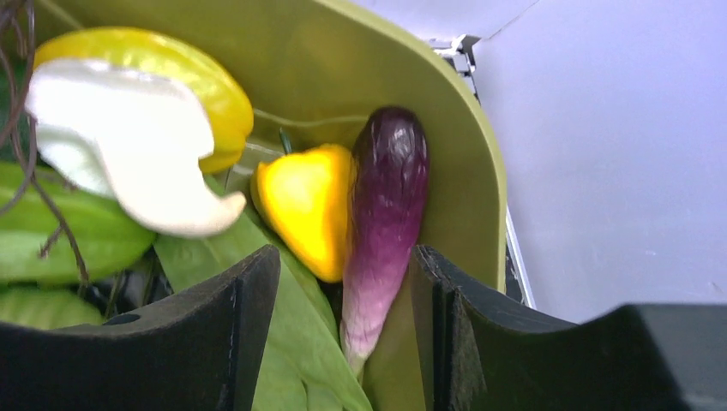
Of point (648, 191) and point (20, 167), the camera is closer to point (20, 167).
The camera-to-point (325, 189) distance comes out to 0.22 metres.
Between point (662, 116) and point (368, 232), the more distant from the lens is point (662, 116).
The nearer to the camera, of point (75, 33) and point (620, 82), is point (75, 33).
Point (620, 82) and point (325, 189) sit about 0.30 metres from each other.
